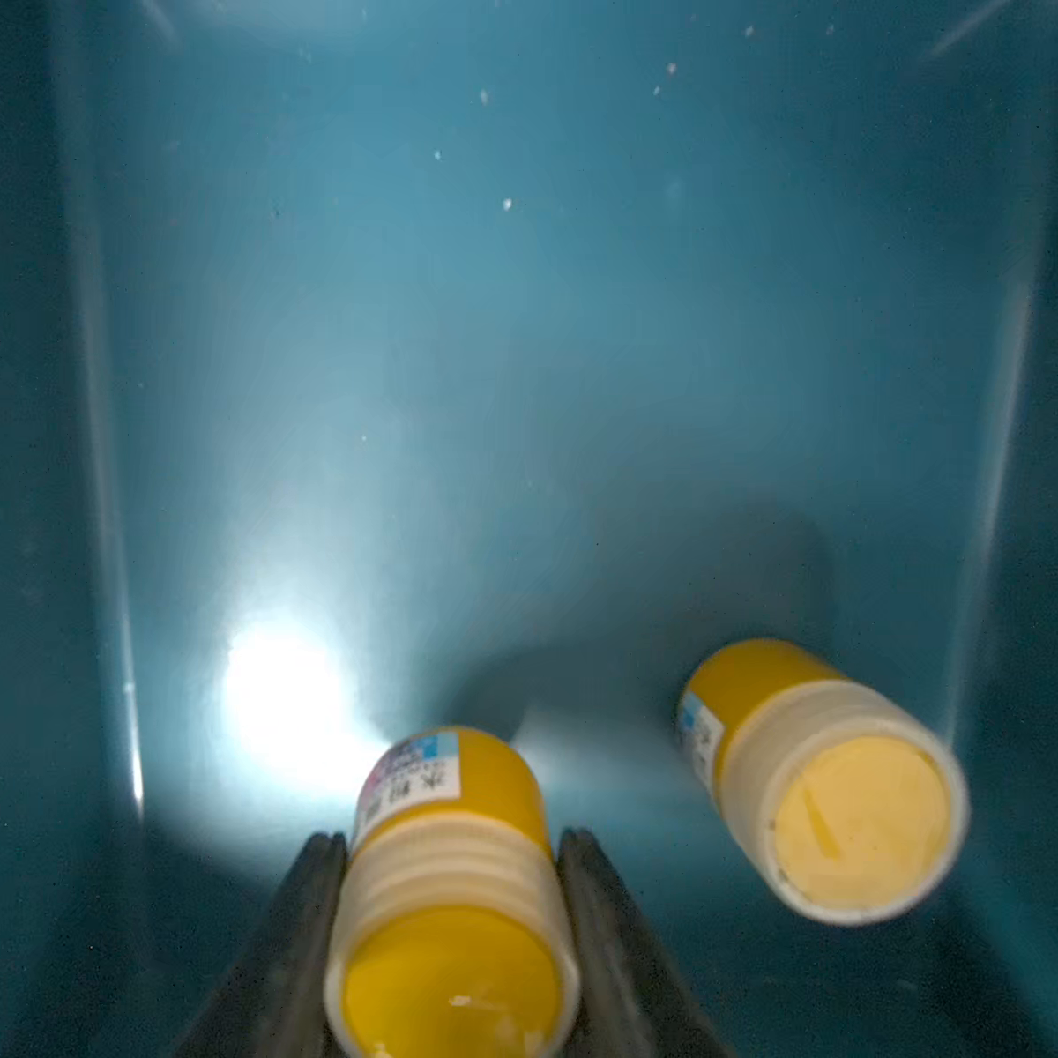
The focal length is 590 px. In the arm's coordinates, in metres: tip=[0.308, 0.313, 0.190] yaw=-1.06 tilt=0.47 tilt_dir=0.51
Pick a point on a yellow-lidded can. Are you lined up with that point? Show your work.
Yellow-lidded can: pixel (451, 967)
Spot straight below the gripper: (458, 863)
Gap right in the image ~ -0.001 m
Gap up in the image ~ 0.000 m
Image right, in the arm's axes = (cos(yaw), sin(yaw)) = (cos(-1.06), sin(-1.06)) = (0.489, -0.872)
Image up, in the arm's axes = (-sin(yaw), cos(yaw)) = (0.872, 0.489)
Move = gap right * image right + gap up * image up = -0.001 * (0.489, -0.872) + 0.000 * (0.872, 0.489) = (0.000, 0.001) m
New position = tip + move = (0.308, 0.313) + (0.000, 0.001) = (0.308, 0.314) m
Length of the move = sqrt(0.000**2 + 0.001**2) = 0.001 m
Lined up (within 0.02 m)? 0.001 < 0.02, so yes
